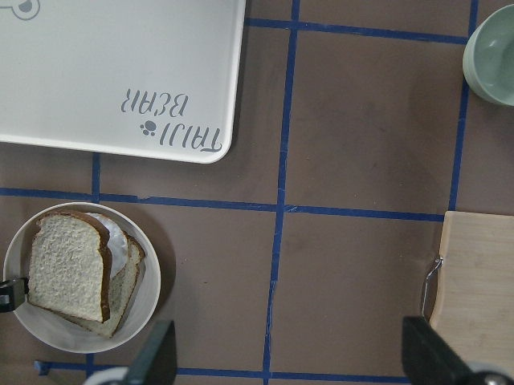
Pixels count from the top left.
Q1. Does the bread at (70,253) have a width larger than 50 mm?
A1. yes

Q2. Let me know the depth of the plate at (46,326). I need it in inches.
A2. 19.3 in

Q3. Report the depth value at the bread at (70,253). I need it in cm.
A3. 46.1 cm

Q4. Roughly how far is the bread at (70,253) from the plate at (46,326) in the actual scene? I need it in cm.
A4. 11.8 cm

